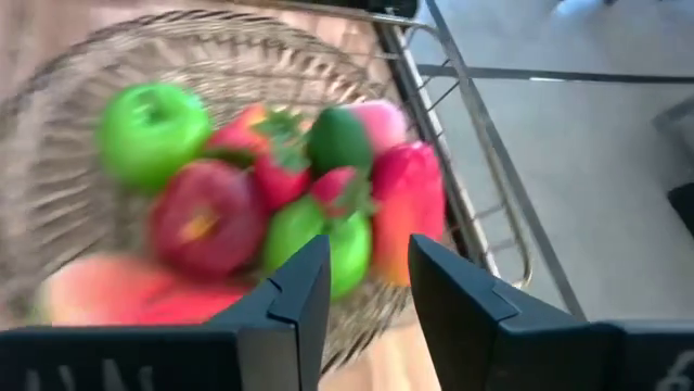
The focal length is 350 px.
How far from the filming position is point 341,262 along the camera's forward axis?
0.219 metres

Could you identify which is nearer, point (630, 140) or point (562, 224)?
point (562, 224)

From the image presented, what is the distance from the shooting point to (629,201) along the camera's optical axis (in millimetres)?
1895

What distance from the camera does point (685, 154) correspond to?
7.443 feet

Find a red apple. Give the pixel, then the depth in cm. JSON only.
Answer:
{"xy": [207, 218], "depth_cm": 21.7}

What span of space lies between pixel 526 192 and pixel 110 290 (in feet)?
5.910

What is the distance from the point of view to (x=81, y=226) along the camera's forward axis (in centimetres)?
25.2

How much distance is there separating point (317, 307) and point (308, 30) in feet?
1.333

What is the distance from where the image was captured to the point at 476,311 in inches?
2.56

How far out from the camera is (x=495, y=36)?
84.01 inches

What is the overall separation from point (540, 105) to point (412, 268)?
2269 mm

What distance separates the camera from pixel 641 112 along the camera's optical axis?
91.52 inches

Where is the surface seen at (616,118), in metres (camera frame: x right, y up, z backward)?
(1.734, 0.496, -2.203)

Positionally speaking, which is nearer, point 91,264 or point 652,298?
point 91,264

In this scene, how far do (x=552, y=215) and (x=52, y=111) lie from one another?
186.5 cm

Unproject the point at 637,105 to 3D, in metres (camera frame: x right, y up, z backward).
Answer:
(1.979, 0.614, -2.338)

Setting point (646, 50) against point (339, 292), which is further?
point (646, 50)

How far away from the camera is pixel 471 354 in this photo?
68 mm
